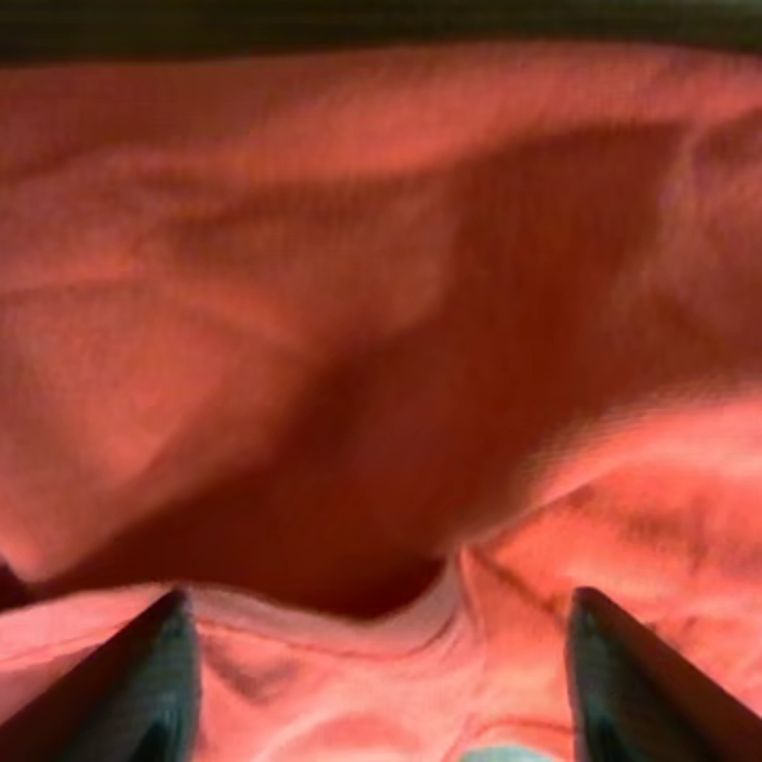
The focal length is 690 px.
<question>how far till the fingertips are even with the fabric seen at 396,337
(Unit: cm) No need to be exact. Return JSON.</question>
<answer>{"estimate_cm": 3}</answer>
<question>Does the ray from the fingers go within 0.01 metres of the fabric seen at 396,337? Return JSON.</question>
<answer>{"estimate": false}</answer>
